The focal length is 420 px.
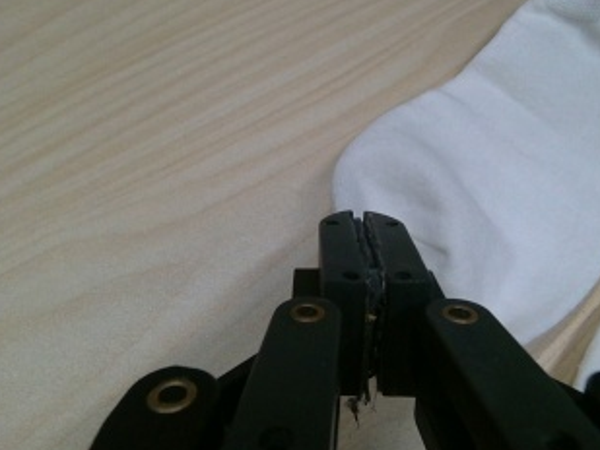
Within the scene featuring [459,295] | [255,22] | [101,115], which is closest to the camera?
[459,295]

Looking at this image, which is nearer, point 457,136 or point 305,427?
point 305,427

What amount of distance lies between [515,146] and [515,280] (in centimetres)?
4.9

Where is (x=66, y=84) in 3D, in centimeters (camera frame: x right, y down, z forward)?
(-8.2, -5.0, 15.3)

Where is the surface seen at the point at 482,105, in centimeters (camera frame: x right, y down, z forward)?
(6.6, -4.3, 14.8)

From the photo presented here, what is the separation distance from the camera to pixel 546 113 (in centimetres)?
14.9

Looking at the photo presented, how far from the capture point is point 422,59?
0.544 ft

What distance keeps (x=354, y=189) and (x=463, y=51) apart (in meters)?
0.10

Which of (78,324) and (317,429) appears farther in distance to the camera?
(78,324)

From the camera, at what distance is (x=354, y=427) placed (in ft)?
0.34

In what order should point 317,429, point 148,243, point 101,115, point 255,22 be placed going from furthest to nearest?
1. point 255,22
2. point 101,115
3. point 148,243
4. point 317,429

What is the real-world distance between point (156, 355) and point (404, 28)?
155 mm

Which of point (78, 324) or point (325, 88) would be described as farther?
point (325, 88)

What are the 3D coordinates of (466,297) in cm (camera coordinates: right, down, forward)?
(4.0, 1.8, 10.0)

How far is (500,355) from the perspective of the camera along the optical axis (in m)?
0.06

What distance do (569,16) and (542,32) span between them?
0.046 ft

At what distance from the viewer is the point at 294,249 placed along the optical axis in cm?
12.6

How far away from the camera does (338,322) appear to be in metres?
0.07

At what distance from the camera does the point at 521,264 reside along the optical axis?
0.12 m

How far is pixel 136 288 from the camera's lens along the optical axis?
11.9cm

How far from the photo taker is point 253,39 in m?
0.17

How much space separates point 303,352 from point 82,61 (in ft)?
0.49

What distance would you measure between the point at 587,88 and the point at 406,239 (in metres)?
0.13
